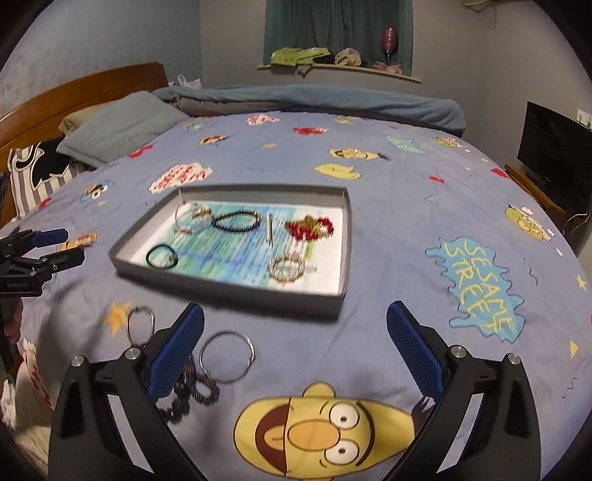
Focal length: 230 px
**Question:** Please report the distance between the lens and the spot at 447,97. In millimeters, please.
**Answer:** 1549 millimeters

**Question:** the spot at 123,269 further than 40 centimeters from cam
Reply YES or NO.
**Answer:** NO

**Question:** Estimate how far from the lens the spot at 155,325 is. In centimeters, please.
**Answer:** 19.3 centimeters

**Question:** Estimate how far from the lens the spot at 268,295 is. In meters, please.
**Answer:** 0.186 meters

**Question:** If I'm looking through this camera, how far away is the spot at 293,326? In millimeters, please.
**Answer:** 189 millimeters

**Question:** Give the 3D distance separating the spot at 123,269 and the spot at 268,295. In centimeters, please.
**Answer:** 20.0 centimeters

